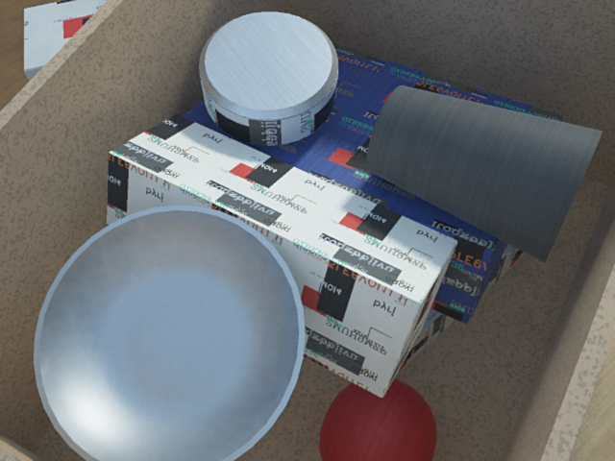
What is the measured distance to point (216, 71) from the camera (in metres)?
0.414

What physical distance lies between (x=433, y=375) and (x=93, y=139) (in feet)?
0.900

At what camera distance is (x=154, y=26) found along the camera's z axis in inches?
16.46

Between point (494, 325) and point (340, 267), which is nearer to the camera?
point (340, 267)

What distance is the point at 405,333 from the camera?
348mm

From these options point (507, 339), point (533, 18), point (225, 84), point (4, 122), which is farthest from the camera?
point (507, 339)

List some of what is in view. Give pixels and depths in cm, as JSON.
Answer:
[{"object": "bowl", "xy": [169, 339], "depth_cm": 37.2}, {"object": "cup", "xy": [483, 163], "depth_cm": 35.5}, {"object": "box", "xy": [312, 229], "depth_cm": 36.4}, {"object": "can", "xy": [269, 78], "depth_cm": 41.2}]

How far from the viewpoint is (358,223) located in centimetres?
37.7

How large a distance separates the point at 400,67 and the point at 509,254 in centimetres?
15.9

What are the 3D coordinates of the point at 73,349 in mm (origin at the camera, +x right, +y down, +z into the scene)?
(-123, 62, 364)

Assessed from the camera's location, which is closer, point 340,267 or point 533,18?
point 340,267

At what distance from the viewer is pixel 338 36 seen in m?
0.570

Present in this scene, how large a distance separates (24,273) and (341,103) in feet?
0.753

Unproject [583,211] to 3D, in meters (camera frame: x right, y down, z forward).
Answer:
(0.216, -0.015, 0.541)

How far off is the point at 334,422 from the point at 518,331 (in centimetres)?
16.5

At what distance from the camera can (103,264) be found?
1.226 ft

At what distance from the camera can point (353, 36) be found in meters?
0.562

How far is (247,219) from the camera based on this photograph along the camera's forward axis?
0.360m
